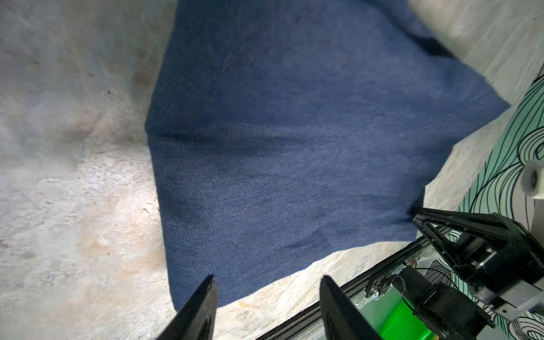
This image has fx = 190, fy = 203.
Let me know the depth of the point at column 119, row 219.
approx. 4.9 in
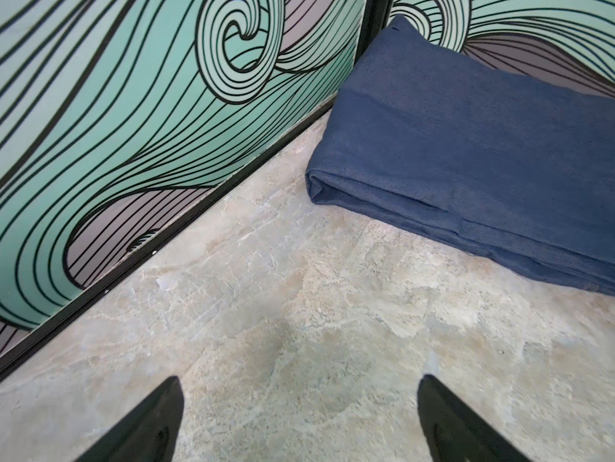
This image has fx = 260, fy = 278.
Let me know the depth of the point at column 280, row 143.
approx. 14.4 in
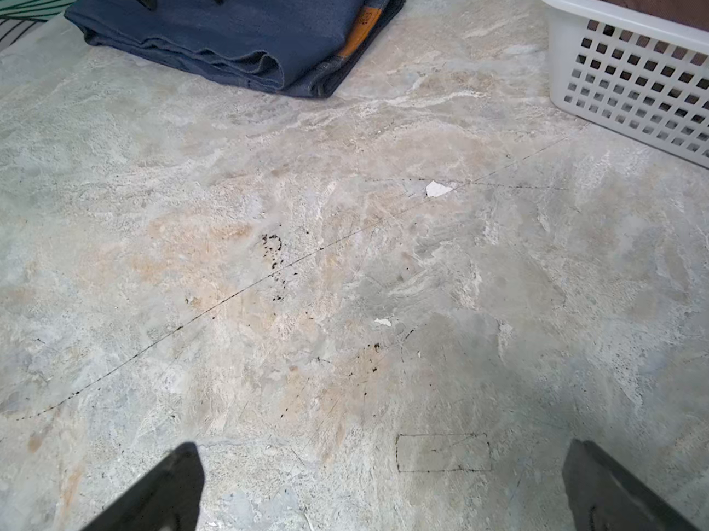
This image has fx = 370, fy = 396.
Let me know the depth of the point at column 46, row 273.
approx. 12.1 in
